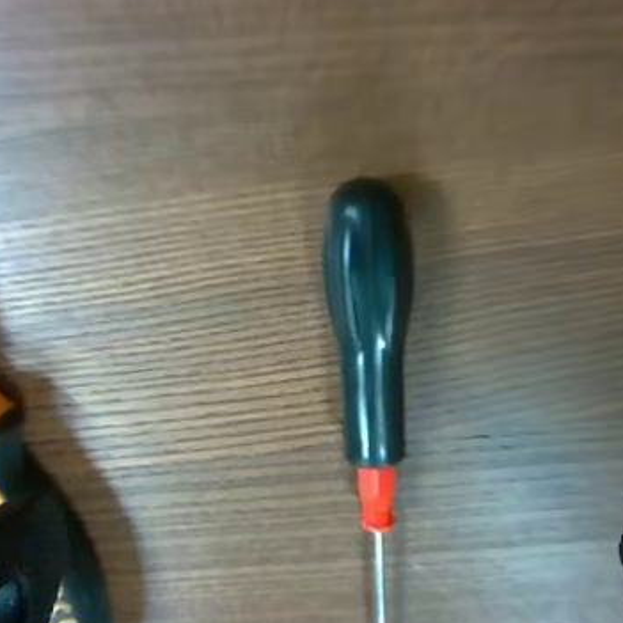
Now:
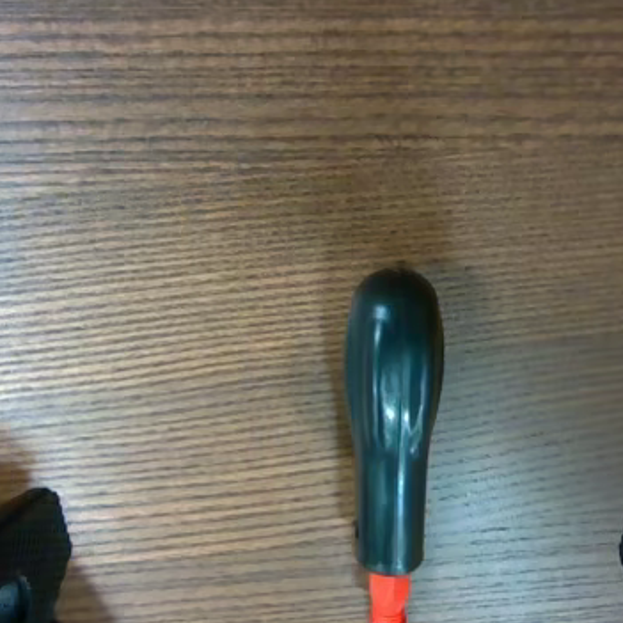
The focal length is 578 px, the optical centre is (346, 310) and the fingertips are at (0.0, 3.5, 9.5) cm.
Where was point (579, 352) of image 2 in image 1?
[543, 261]
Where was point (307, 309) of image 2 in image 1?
[292, 224]
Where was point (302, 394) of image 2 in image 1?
[290, 305]
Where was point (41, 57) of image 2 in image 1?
[57, 5]
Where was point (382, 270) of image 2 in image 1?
[352, 180]
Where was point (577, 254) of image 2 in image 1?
[539, 167]
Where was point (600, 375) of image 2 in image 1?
[564, 284]
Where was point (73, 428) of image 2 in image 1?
[90, 339]
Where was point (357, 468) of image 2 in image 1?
[341, 375]
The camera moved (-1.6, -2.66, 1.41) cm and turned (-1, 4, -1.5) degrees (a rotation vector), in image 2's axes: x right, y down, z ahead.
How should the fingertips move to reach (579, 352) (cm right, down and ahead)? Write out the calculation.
In image 1: (543, 261)
Lens distortion: small
Without the rotation = (543, 261) rotated by (1, -4, 1.5) degrees = (501, 257)
Parallax in y = 257 − 352 = -95 px
Pixels from centre = 257 − 310 = -53 px
Depth = (focal length × move down − pixels from centre × move ahead) / parallax = (578 × (-2.66) − (-53) × 1.41) / (-95) = (-1537.48 − (-74.73)) / (-95) = -1462.75 / (-95) = 15.4 cm
Right of the camera = (x − centre x) × depth / focal length = (579 − 346) × 15.4 / 578 = 6.2 cm
Down from the camera = (y − centre y) × depth / focal length = (352 − 310) × 15.4 / 578 = 1.1 cm
Offset = (right, down, depth) − fingertips = (6.2, 1.1, 15.4) − (0.0, 3.5, 9.5) = (6.2, -2.4, 5.9) cm
Would closing now pinch that exact spot? no
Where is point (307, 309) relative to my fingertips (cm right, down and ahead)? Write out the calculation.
In image 1: (292, 224)
Lens distortion: small
Without the rotation = (292, 224) rotated by (1, -4, 1.5) degrees = (253, 211)
Parallax in y = 211 − 309 = -98 px
Pixels from centre = 211 − 310 = -99 px
Depth = (focal length × move down − pixels from centre × move ahead) / parallax = (578 × (-2.66) − (-99) × 1.41) / (-98) = (-1537.48 − (-139.59)) / (-98) = -1397.89 / (-98) = 14.3 cm
Right of the camera = (x − centre x) × depth / focal length = (307 − 346) × 14.3 / 578 = -1.0 cm
Down from the camera = (y − centre y) × depth / focal length = (309 − 310) × 14.3 / 578 = 0.0 cm
Offset = (right, down, depth) − fingertips = (-1.0, 0.0, 14.3) − (0.0, 3.5, 9.5) = (-1.0, -3.5, 4.8) cm
Would closing now pinch that exact spot? no
